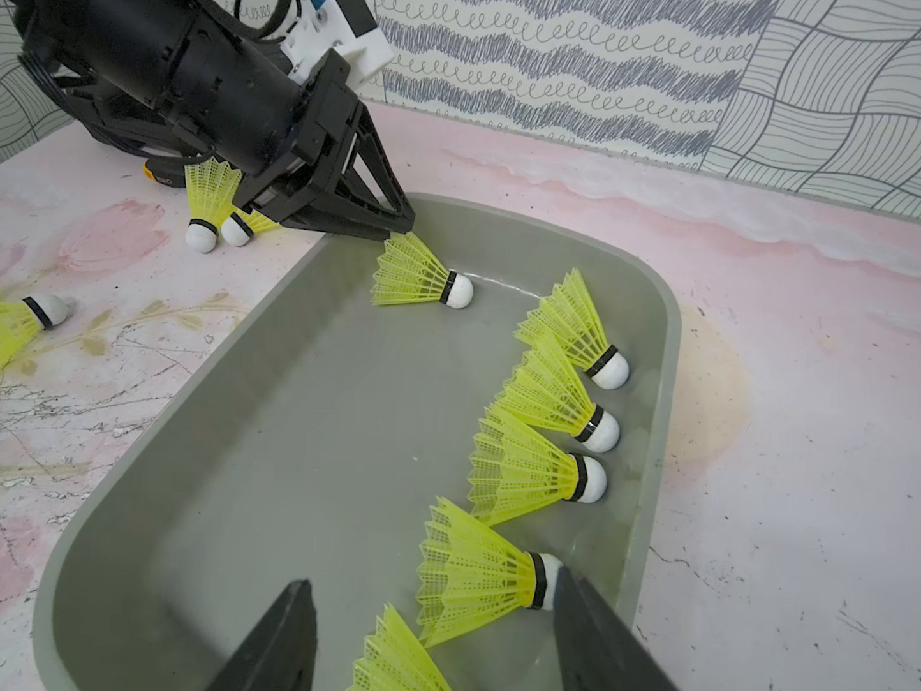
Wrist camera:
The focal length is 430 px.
[request] What's the distance between the gripper's fingertips and the box at <335, 416>? (in inches) Format: JSON
[reply] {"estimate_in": 8.8}
